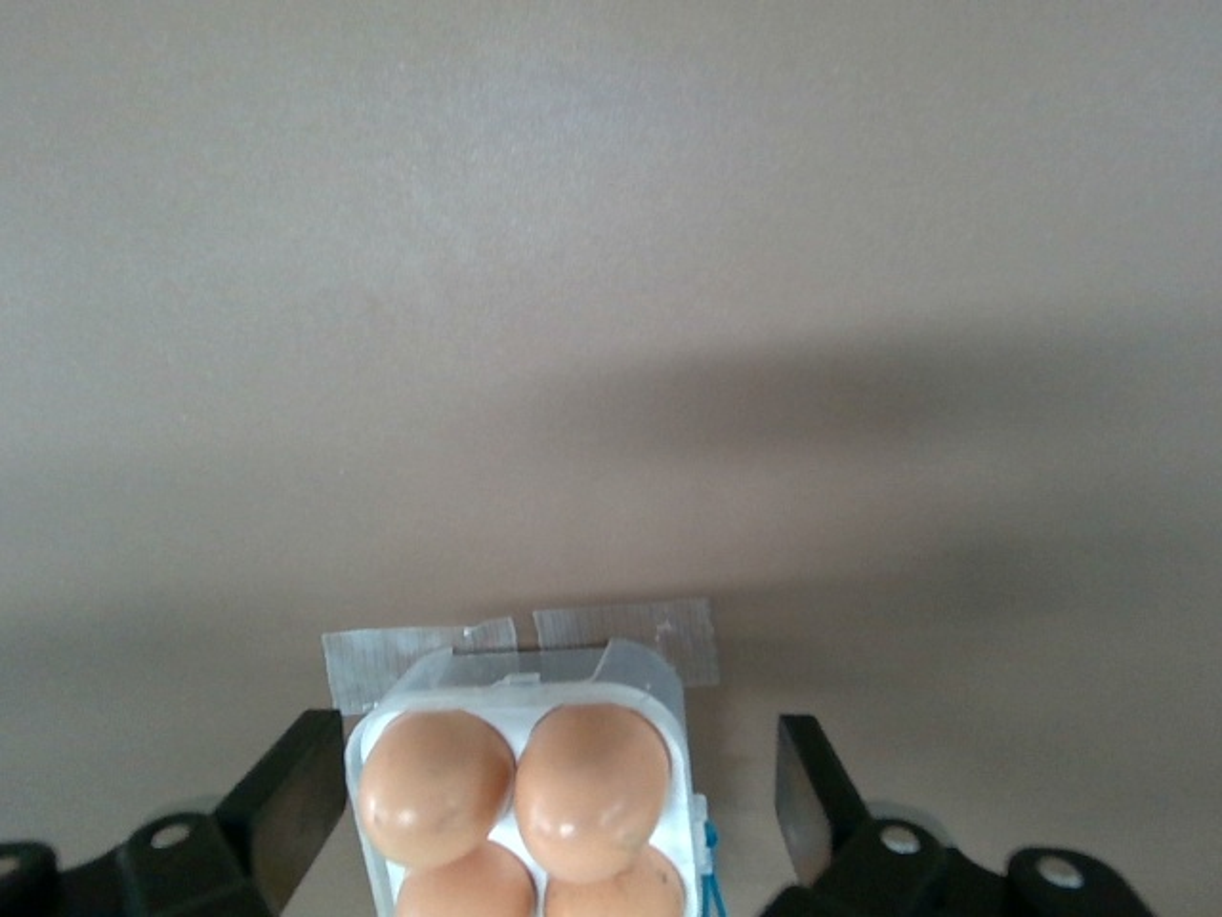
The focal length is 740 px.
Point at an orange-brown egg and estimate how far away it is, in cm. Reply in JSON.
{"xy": [485, 883], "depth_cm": 19.4}
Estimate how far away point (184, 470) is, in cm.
24.1
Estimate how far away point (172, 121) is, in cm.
21.6
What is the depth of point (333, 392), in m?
0.230
